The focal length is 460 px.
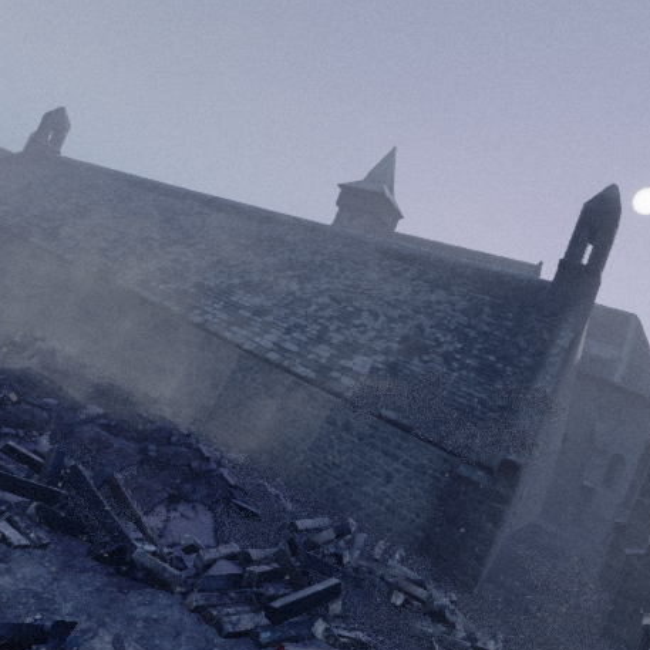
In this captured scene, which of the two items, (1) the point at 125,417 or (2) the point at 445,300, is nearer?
(1) the point at 125,417

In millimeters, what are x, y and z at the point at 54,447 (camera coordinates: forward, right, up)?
(8143, -4559, -2060)

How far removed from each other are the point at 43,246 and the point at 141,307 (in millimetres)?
8175

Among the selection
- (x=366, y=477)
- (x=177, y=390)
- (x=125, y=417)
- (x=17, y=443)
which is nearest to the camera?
(x=17, y=443)

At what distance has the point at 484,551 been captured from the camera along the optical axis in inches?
385

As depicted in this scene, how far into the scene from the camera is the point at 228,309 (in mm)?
16506

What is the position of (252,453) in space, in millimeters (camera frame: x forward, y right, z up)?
(13815, -2098, -3765)

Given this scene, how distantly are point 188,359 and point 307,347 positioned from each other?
14.7 feet

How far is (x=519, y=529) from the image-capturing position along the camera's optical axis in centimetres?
1751

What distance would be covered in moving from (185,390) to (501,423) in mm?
10130

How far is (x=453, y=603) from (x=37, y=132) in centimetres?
4487

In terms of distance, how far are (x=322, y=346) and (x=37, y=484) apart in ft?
27.5

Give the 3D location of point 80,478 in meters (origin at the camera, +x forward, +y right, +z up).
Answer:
(7.83, -3.97, -2.50)

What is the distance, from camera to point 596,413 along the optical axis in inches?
881

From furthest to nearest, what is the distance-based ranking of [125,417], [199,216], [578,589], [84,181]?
1. [84,181]
2. [199,216]
3. [578,589]
4. [125,417]

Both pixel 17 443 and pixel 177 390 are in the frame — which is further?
pixel 177 390

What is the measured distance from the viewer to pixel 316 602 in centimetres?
732

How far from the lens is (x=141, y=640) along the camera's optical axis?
582cm

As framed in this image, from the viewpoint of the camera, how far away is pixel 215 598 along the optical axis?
684 centimetres

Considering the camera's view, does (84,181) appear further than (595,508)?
Yes

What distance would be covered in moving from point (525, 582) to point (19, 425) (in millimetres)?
12812

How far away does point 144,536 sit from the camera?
24.9 feet

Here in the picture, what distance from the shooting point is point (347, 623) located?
747cm
